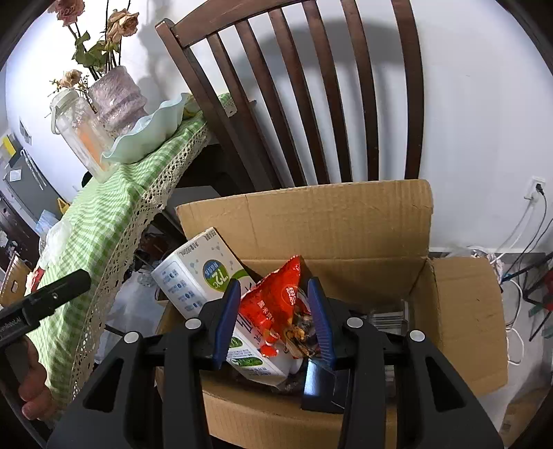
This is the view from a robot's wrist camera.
### What is the depth value of the white milk carton seen at 194,273? Report lengths in centimetres. Leave out the unit.
19.5

### i need the depth for the red snack bag seen at 277,301
Report lengths in centimetres. Leave out the unit.
22.3

### Is the spot at 368,226 out past 8 cm from the camera? (yes/no)
Yes.

### what is distance of the open cardboard box seen at 311,221 to the camera
Report lengths in centimetres. Leave out the unit.
20.5

### Give an estimate of the distance between the spot at 368,226 and the white milk carton seen at 194,273. Report lengths in centimetres. Leave out the unit.
17.4

### Depth reading at the spot at 361,255? Report lengths in centimetres. Leave out the unit.
20.4

### Could you estimate how far the spot at 261,68 is from the camera? Report lengths in centimetres. Leave out the unit.
26.2

### Q: distance between the red snack bag seen at 277,301 and the open cardboard box seen at 311,221? Report lengths in centimetres. Leave out the unit.
9.4

